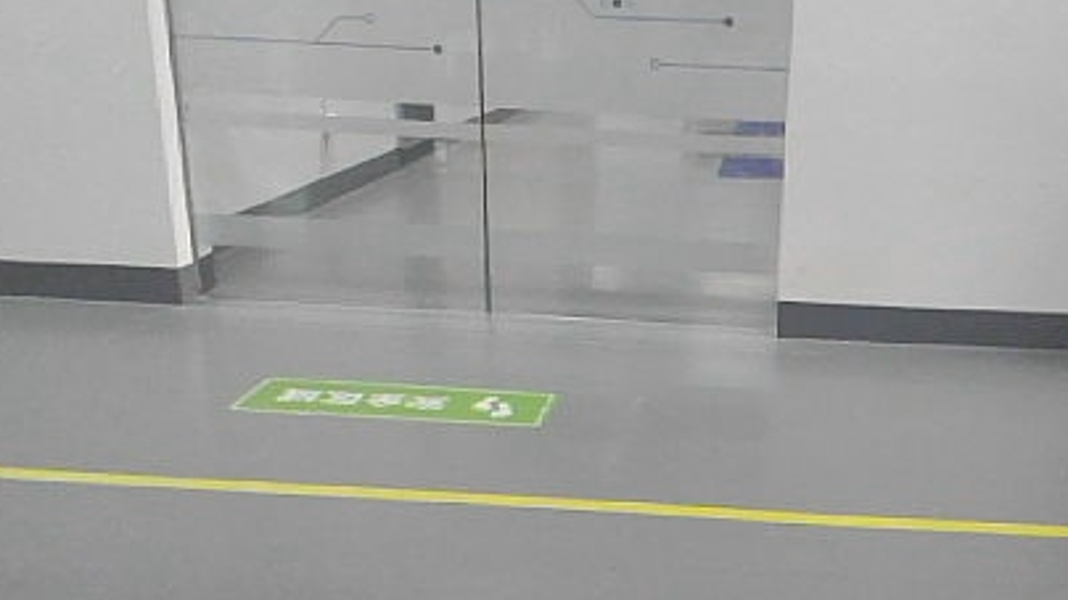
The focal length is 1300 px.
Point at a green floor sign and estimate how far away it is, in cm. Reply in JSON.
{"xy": [506, 408], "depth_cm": 320.3}
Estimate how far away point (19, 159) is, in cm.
393.1
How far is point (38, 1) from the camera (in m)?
3.785
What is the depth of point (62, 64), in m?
3.839
